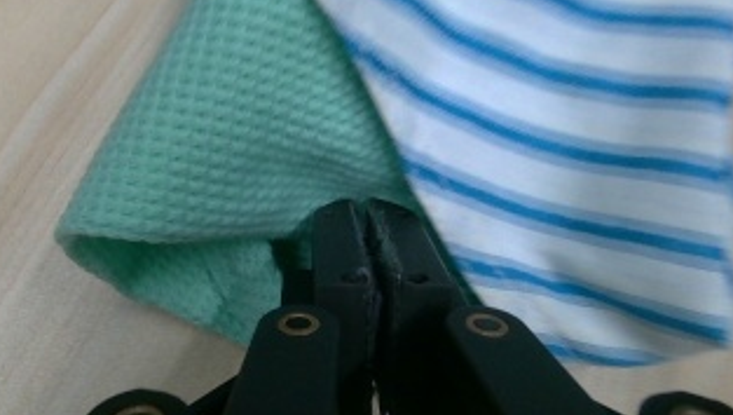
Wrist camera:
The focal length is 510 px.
Operator: Judge whether pixel <200, 291> lies more than 44 mm away from the camera.
Options: Yes | No
Robot: Yes
Operator: Where along the depth axis is pixel <97, 120>, counting from the camera?
Options: 58 mm | 29 mm | 114 mm | 15 mm
Robot: 114 mm
Operator: am i right that pixel <296, 99> is further from camera than pixel <69, 29>
Options: No | Yes
Robot: No
Operator: How far is pixel <293, 298> from where the picture was taken?
Options: 80 mm | 37 mm
Robot: 80 mm
